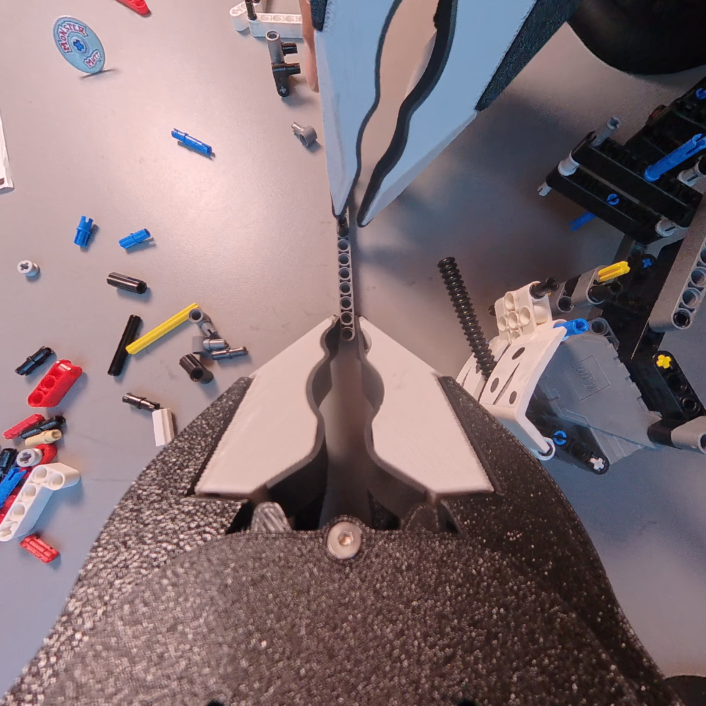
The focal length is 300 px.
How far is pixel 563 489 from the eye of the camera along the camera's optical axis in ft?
0.45

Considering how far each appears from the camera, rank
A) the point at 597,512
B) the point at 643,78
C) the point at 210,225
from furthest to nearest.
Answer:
the point at 643,78, the point at 210,225, the point at 597,512

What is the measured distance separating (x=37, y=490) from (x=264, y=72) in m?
0.26

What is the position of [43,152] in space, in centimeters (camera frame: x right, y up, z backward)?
(-18.1, 11.7, -17.3)

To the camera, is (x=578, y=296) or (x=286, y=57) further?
(x=286, y=57)

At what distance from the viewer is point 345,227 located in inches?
6.24

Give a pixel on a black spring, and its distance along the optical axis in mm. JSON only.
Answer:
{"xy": [464, 317], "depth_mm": 118}

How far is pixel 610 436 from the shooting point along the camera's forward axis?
106 millimetres

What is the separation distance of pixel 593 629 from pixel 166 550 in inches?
2.81

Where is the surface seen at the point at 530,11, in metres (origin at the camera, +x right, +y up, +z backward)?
(0.056, 0.108, -0.094)

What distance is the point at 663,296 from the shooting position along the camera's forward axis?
0.348 ft

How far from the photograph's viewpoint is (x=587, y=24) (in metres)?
0.19

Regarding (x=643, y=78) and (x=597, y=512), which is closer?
(x=597, y=512)

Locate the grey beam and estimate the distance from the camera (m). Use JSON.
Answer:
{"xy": [345, 282], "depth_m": 0.152}

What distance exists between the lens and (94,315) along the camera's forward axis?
153mm

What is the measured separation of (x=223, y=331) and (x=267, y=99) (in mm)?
151

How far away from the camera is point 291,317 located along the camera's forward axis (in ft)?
0.51

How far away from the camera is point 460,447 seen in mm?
74

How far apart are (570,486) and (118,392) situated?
0.725 feet
